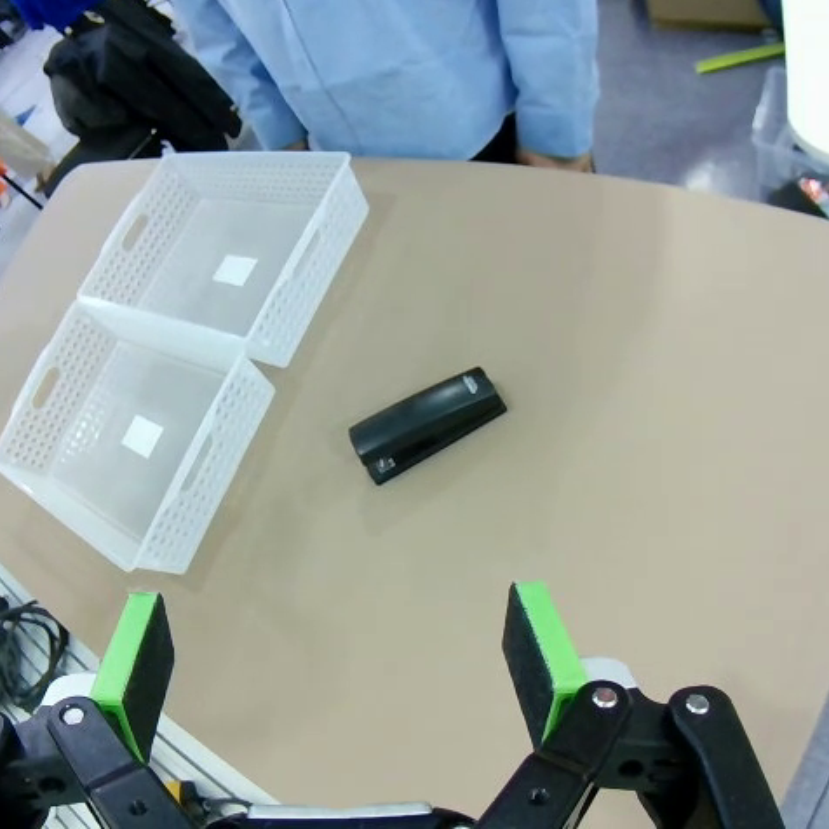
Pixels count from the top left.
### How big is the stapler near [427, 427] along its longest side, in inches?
Roughly 4.4 inches.

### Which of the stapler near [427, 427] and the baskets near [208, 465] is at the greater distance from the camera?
The baskets.

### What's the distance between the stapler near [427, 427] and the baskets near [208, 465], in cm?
Roughly 19.2 centimetres.

